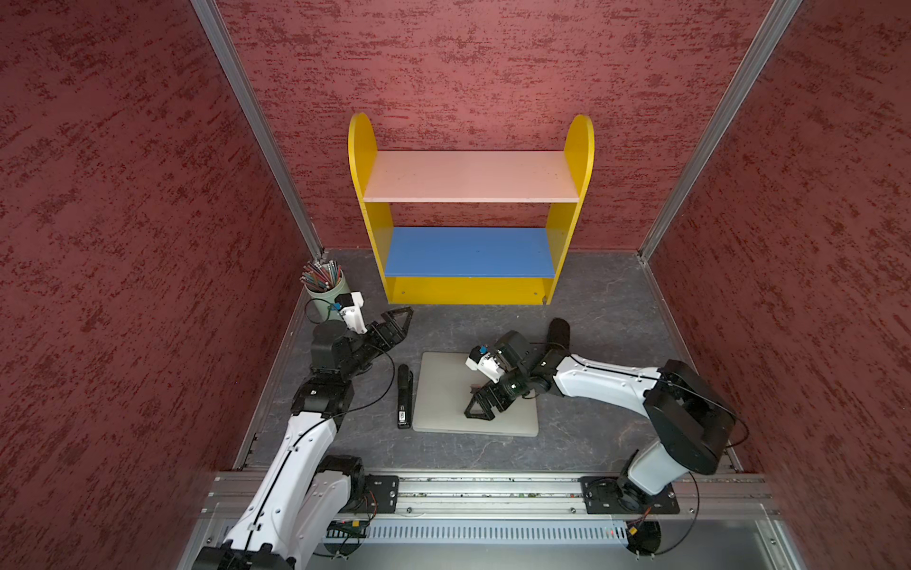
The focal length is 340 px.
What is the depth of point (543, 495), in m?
0.770
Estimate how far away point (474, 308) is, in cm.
107.5
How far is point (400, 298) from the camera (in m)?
1.089
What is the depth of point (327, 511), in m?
0.567
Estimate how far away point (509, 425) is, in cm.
84.5
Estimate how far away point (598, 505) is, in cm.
74.0
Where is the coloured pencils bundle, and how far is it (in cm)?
(322, 276), 98.5 cm
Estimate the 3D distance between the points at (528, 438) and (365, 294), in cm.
64.8
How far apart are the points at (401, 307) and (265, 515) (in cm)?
69.0
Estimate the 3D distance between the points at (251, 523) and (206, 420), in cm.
44.9
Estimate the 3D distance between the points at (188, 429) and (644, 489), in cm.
89.6
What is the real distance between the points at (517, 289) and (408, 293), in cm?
35.1
